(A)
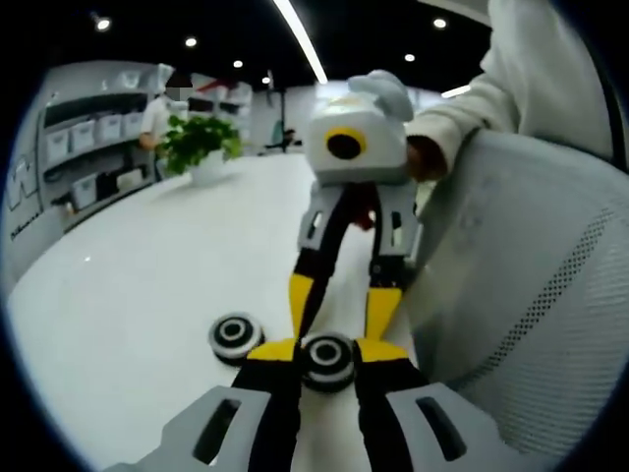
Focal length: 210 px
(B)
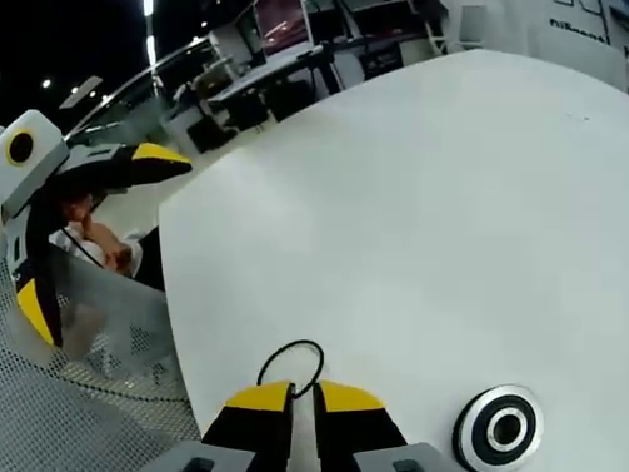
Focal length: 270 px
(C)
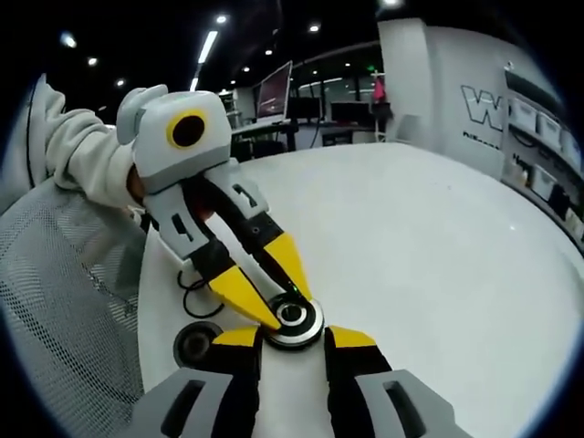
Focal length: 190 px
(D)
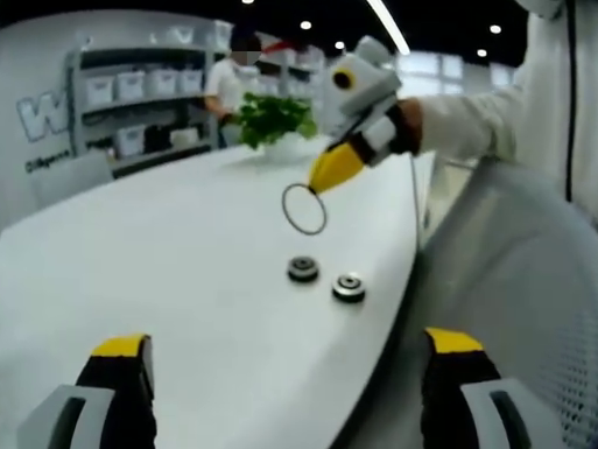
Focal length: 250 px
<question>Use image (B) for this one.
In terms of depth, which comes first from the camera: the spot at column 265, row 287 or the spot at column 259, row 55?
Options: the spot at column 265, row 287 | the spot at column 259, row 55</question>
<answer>the spot at column 265, row 287</answer>
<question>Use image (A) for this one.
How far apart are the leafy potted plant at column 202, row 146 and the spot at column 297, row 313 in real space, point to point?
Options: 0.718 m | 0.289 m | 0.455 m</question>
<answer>0.718 m</answer>
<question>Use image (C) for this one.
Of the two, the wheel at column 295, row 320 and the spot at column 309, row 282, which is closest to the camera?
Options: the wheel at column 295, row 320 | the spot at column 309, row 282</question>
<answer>the wheel at column 295, row 320</answer>
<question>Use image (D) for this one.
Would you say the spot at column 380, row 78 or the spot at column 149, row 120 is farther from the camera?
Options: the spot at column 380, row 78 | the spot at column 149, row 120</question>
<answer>the spot at column 149, row 120</answer>
